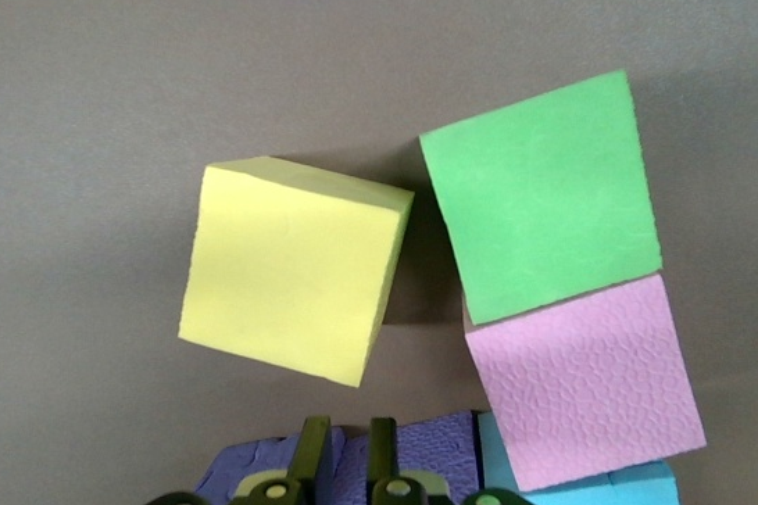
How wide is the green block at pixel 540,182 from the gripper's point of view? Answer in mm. I'd say 57 mm.
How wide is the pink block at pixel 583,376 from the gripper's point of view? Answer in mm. I'd say 58 mm.
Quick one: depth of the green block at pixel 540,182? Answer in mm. Estimated at 154 mm.
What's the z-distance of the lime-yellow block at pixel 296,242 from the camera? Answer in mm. 168 mm or so.
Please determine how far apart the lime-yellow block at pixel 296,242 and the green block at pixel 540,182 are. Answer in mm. Best guess: 76 mm.
